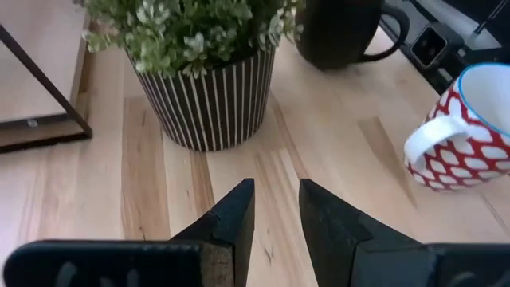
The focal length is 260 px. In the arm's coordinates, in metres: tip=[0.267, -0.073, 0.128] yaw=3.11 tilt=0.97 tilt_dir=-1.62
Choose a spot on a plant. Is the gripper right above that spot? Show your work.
Plant: pixel (199, 48)
Going straight down, the gripper lands at: (266, 262)
Offset right in the image ≈ -0.045 m
Offset up in the image ≈ 0.090 m
Image right, in the arm's axes = (cos(yaw), sin(yaw)) = (cos(3.11), sin(3.11)) = (-1.000, 0.032)
Image up, in the arm's axes = (-sin(yaw), cos(yaw)) = (-0.032, -1.000)
Move = offset right × image right + offset up × image up = -0.045 × (-1.000, 0.032) + 0.090 × (-0.032, -1.000) = (0.042, -0.091) m
New position = tip + move = (0.267, -0.073) + (0.042, -0.091) = (0.309, -0.164) m
Length of the move = √(0.042² + (-0.091)²) = 0.100 m
Lined up (within 0.02 m)? 0.100 ≥ 0.02, so no
